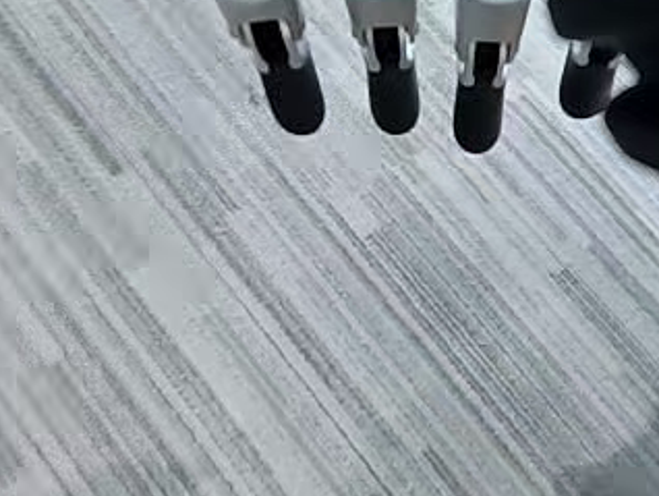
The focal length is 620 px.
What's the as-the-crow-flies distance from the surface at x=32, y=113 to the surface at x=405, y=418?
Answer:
approximately 524 mm
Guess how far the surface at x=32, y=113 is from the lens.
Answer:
approximately 748 mm
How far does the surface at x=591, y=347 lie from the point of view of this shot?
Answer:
approximately 713 mm
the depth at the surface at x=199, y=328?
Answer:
approximately 663 mm
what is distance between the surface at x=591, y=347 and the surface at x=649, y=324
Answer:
approximately 92 mm
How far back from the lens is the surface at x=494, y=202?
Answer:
approximately 775 mm
